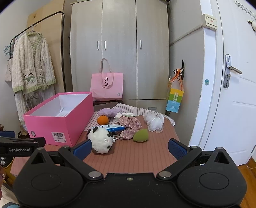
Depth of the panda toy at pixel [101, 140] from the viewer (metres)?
Its depth is about 0.308 m.

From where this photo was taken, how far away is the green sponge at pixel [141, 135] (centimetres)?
That's 38.0 cm.

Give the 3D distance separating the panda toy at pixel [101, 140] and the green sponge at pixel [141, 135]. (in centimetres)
It's about 13.4 cm.

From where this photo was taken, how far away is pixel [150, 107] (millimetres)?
It's about 1351 mm away.

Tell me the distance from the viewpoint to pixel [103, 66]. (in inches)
It's roughly 44.7 in from the lens.

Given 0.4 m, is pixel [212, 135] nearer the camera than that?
No

